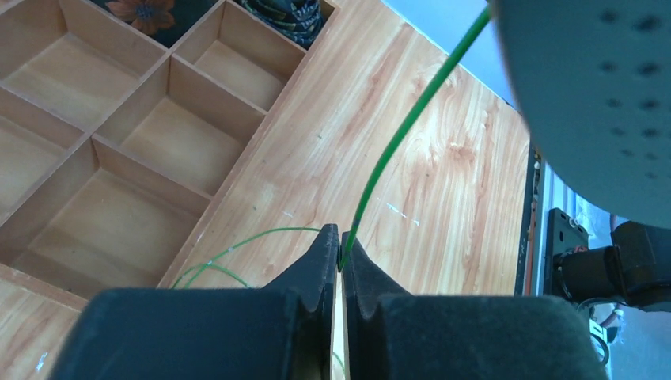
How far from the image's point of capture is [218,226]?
0.882 feet

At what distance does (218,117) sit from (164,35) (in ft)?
0.232

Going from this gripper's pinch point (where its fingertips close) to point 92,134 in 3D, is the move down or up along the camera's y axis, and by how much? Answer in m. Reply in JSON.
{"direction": "up", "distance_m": 0.054}

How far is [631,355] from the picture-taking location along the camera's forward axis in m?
0.440

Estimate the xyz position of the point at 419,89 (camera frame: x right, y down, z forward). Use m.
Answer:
(0.103, -0.137, 0.450)

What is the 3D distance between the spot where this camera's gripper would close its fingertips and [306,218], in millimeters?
160

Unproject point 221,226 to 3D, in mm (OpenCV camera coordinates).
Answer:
(-95, 26, 270)

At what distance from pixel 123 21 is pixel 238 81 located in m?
0.102

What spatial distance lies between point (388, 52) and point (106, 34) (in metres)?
0.314

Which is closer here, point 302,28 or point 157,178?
point 157,178

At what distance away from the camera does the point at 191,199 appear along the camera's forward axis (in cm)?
23.5

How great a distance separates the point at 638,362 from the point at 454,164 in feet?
1.177

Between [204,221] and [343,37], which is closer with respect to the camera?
[204,221]

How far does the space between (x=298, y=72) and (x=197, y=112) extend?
3.68 inches

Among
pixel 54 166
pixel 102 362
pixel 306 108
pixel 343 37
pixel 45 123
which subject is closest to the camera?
pixel 102 362

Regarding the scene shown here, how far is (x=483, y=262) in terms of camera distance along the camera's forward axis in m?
0.385

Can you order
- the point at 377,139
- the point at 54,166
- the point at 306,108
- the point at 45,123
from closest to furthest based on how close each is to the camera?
the point at 54,166, the point at 45,123, the point at 306,108, the point at 377,139

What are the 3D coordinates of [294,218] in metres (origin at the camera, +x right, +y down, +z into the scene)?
(-0.041, 0.022, 0.301)

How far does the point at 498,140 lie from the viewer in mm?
490

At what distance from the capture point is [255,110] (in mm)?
267

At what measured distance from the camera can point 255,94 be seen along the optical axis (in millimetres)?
326

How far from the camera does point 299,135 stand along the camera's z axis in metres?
0.335

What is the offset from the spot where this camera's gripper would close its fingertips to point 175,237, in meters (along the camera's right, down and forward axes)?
(-0.120, 0.014, 0.098)

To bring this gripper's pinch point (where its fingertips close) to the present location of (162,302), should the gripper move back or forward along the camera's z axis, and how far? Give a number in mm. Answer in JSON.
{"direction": "back", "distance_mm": 116}

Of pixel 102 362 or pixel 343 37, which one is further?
pixel 343 37

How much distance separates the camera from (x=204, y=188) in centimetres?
27.1

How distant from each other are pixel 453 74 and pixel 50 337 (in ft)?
1.699
